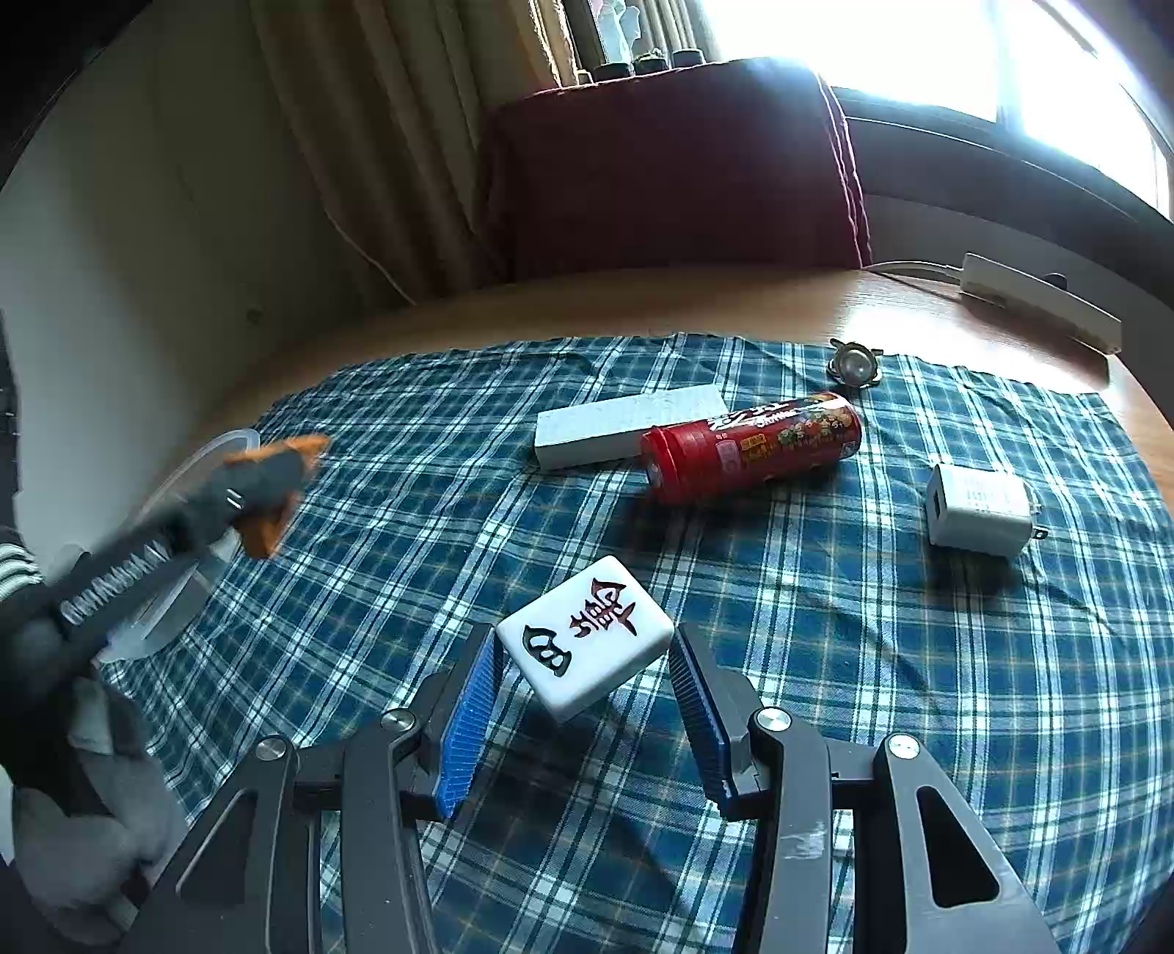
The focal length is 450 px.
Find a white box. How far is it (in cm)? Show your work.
Position in the image: (624, 434)
Edge pixels: (534, 443), (727, 410)
Apparent size = sqrt((727 - 534)**2 + (443 - 410)**2) = 196 px
Real size ~ 9.0 cm
Distance = focal length * real size / apparent size = 450 * 9.0 / 196 = 20.7 cm
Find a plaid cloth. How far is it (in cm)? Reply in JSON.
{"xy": [843, 660], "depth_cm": 12.3}
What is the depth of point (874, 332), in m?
0.250
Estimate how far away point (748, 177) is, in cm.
33.2
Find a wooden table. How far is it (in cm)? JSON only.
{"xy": [660, 301], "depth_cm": 33.4}
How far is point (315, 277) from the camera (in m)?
0.634
